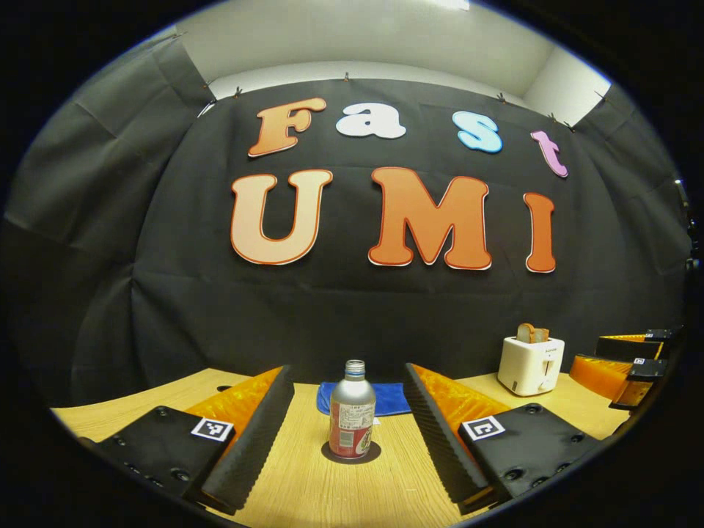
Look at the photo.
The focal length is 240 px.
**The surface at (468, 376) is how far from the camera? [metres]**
0.57 m.

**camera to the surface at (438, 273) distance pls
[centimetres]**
59 cm.

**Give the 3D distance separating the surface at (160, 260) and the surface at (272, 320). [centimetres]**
46 cm.

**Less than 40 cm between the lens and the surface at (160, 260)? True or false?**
False.

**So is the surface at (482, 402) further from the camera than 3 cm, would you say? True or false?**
True.

